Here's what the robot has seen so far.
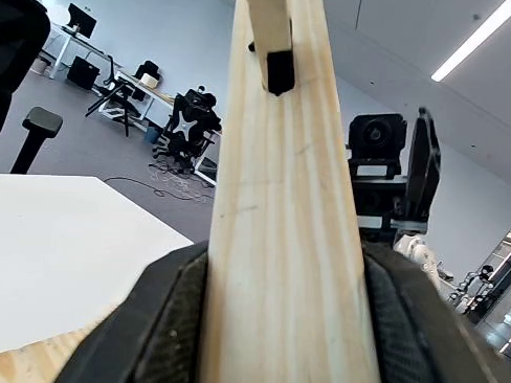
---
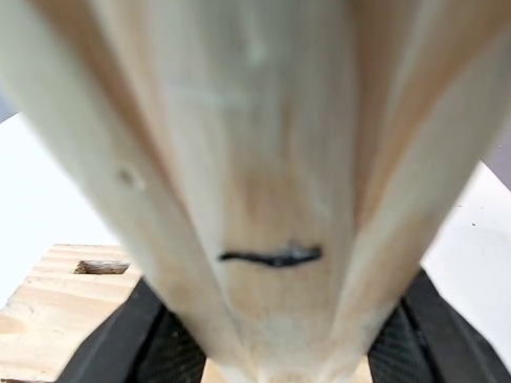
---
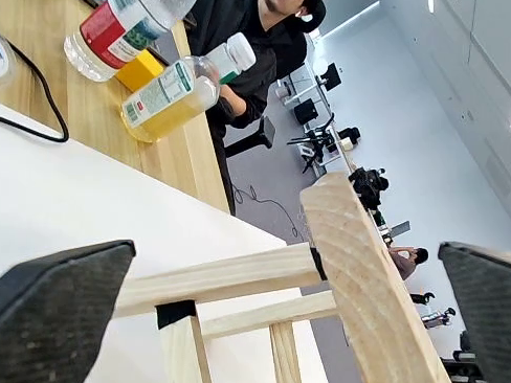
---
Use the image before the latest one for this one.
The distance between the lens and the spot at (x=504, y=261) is 24.3 cm.
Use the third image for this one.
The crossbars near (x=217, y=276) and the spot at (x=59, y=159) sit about 29.1 cm from each other.
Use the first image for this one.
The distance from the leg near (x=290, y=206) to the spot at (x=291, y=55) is 4.8 cm.
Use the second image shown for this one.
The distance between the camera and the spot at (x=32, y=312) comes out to 16.8 cm.
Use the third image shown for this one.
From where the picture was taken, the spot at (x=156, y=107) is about 47.7 cm away.
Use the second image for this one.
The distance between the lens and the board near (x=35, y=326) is 16.2 cm.
